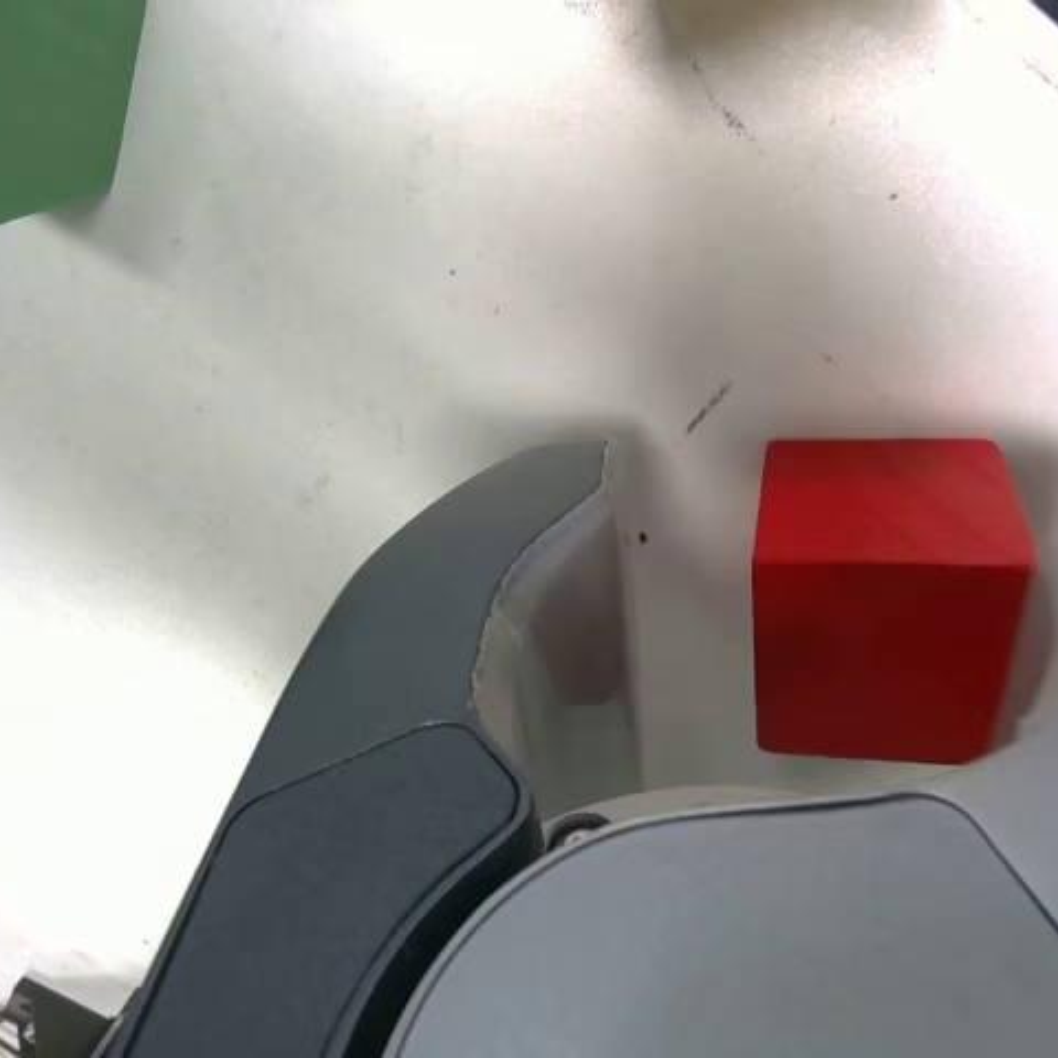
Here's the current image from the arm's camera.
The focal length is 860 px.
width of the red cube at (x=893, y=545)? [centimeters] 3.5 cm.
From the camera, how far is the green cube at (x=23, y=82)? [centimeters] 12.3 cm.
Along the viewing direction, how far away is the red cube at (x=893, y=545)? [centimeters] 11.9 cm.
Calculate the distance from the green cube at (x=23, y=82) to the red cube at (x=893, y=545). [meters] 0.141 m.
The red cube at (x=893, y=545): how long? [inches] 2.1 in.
